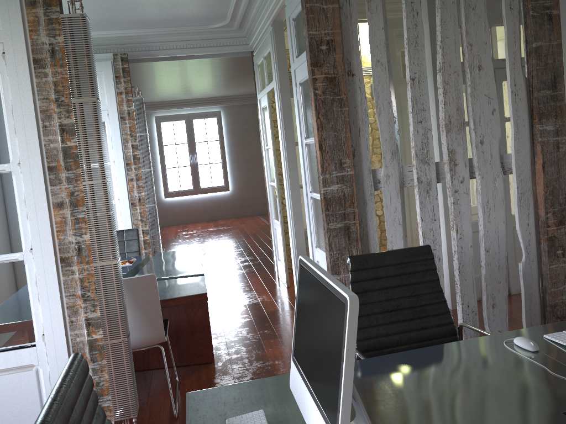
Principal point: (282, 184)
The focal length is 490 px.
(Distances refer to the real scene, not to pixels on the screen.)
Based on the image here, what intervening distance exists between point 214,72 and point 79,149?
6.34m

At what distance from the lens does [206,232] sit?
10319 mm

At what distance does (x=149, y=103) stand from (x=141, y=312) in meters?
9.44

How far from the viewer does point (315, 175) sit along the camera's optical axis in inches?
149

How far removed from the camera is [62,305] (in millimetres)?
2407

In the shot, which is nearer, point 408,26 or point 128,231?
point 408,26

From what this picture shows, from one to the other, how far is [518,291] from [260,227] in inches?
247

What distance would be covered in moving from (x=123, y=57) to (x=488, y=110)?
4017 mm

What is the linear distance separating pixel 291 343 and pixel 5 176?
249cm

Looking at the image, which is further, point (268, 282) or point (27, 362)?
point (268, 282)

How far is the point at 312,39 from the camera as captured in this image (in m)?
2.47

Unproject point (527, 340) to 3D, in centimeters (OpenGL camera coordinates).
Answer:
(89, -57, -179)

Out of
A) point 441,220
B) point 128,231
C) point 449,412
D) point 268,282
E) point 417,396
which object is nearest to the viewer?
point 449,412

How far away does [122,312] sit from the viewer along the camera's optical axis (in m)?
2.42

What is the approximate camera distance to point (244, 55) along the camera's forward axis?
20.3 feet

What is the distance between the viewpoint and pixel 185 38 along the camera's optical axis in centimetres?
568

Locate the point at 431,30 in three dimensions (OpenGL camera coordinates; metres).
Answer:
(1.26, 1.30, -4.14)

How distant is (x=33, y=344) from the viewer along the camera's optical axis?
2394 mm

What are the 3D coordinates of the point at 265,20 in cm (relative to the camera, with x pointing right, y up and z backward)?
(-17, 158, -471)

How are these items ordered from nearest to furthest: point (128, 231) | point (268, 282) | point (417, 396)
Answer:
point (417, 396) < point (128, 231) < point (268, 282)

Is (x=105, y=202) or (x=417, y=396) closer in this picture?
(x=417, y=396)

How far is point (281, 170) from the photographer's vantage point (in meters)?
6.09

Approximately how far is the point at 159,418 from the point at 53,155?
1.72 metres
